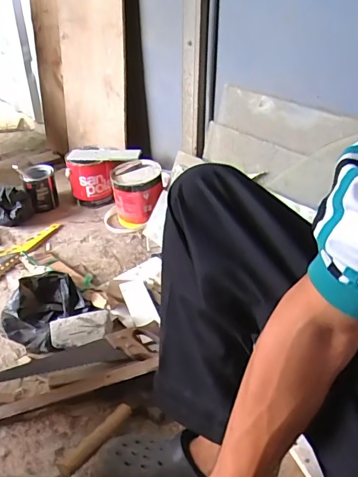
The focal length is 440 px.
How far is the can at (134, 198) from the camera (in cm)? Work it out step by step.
Opposite edges: (137, 160), (137, 227)
True size ~ 20.4 cm
Apparent size = 227 - 160 = 67 px
Depth = focal length * true size / apparent size = 440 * 20.4 / 67 = 134.0 cm
